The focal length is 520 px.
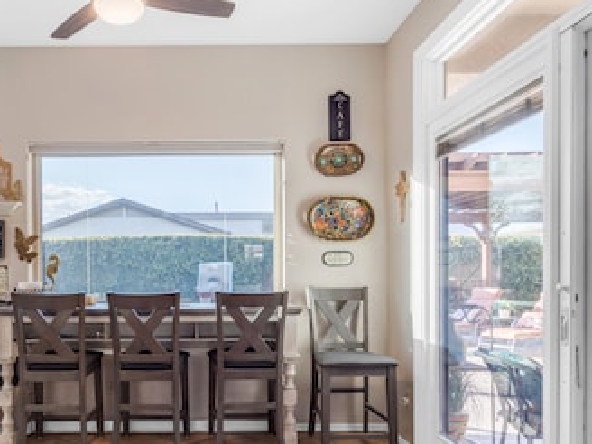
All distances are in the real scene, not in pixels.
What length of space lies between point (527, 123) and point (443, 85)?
3.13 ft

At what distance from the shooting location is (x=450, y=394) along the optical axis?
308cm

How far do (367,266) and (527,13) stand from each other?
6.24 ft

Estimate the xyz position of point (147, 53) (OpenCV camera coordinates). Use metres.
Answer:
(-1.11, -1.23, 3.84)

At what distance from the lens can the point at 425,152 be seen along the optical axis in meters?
3.38

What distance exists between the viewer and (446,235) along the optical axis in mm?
3209

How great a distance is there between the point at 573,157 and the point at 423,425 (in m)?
1.81

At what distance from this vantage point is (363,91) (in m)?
4.08

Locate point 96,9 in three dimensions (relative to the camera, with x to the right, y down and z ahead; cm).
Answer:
(-92, -97, 237)

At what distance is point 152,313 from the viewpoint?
9.94 ft

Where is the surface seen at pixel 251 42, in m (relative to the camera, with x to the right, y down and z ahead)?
(-0.35, -1.28, 3.93)

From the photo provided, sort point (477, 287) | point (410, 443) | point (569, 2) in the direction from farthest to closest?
point (410, 443)
point (477, 287)
point (569, 2)

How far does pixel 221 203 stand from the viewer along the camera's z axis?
12.9 feet

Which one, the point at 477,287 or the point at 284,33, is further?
the point at 284,33

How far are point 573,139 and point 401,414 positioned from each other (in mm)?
2139

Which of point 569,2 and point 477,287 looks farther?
point 477,287

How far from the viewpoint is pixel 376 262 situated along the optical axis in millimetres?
3959

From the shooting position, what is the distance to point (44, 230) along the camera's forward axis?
145 inches

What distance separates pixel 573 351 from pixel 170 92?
2981 millimetres

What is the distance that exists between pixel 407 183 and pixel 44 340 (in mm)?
2510

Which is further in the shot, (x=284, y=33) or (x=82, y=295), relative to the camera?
(x=284, y=33)

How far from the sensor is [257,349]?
10.2 ft

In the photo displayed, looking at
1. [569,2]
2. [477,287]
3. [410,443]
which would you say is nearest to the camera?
[569,2]
